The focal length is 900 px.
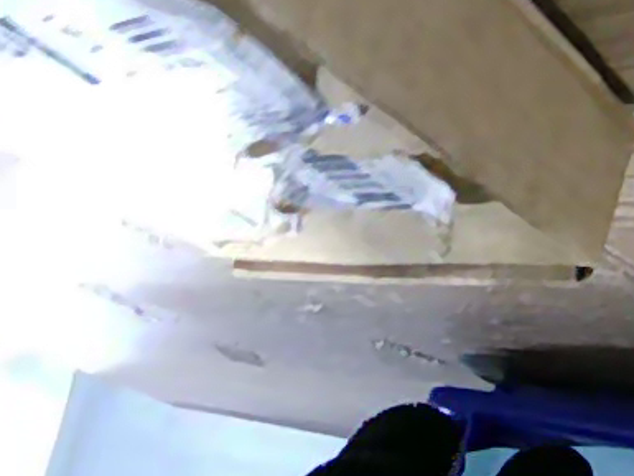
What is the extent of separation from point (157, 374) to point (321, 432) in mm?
157

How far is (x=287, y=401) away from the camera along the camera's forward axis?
0.705 meters

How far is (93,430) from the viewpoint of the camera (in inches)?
43.40

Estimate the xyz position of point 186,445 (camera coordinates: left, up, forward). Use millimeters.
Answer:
(129, -211, 997)

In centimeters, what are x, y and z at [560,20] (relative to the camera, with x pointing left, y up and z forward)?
(-4.0, 3.5, 14.0)

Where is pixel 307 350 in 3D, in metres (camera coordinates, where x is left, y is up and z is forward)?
(0.003, -0.055, 0.470)

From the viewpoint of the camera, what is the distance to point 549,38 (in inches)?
5.08

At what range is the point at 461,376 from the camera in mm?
408

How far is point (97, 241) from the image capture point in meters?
0.409

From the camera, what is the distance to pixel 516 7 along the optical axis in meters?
0.123

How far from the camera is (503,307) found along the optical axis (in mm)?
294

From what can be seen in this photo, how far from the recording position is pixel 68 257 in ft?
1.502

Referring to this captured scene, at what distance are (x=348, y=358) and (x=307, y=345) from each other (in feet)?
0.072

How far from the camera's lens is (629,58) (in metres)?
0.143
